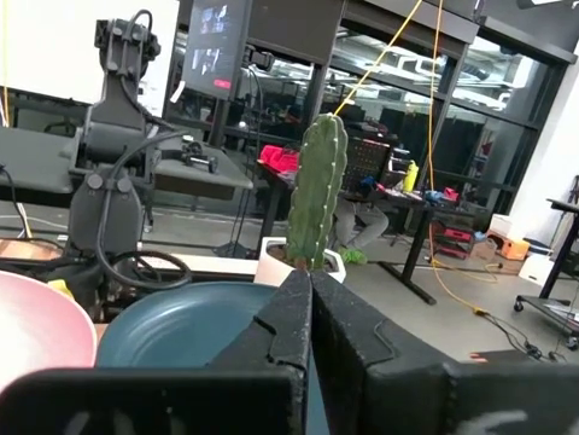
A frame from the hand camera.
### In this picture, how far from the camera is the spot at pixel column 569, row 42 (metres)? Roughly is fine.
4.6 meters

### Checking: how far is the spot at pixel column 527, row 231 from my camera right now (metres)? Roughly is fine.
5.0 meters

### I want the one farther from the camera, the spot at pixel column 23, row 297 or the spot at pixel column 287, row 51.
the spot at pixel column 287, row 51

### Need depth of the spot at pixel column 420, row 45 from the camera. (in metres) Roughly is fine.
3.8 meters

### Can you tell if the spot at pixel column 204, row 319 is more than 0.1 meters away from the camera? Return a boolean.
true

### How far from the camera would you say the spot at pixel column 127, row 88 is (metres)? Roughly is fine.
0.5 meters

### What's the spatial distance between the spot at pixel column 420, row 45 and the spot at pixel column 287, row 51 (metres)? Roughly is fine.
1.3 meters

